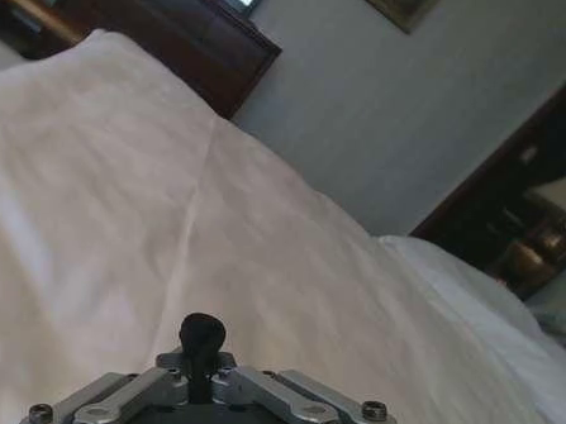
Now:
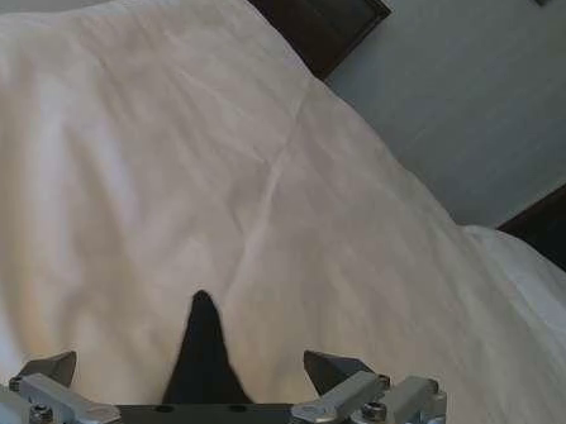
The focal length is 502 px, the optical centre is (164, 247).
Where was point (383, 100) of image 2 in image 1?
[289, 130]
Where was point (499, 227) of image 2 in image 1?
[410, 233]
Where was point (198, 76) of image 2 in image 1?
[104, 131]
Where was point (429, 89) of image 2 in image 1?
[329, 115]
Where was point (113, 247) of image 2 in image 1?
[29, 315]
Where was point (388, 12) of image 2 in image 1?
[279, 50]
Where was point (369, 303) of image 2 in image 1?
[296, 327]
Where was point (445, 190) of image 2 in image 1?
[359, 205]
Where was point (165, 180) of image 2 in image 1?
[78, 238]
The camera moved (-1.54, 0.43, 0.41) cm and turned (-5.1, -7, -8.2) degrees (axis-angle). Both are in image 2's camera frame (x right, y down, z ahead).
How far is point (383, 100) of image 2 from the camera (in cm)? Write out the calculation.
In image 1: (289, 130)
Lens distortion: small
With the camera's turn undone = (289, 130) rotated by (5.1, 7, 8.2) degrees = (380, 101)
Parallax in x = 380 − 383 = -3 px, too small to triangulate
Estimated depth ≈ 308.6 cm
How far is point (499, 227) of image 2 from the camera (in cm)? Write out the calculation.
In image 1: (410, 233)
Lens distortion: small
With the camera's turn undone = (410, 233) rotated by (5.1, 7, 8.2) degrees = (495, 228)
Parallax in x = 495 − 499 = -4 px, too small to triangulate
Estimated depth ≈ 319.7 cm
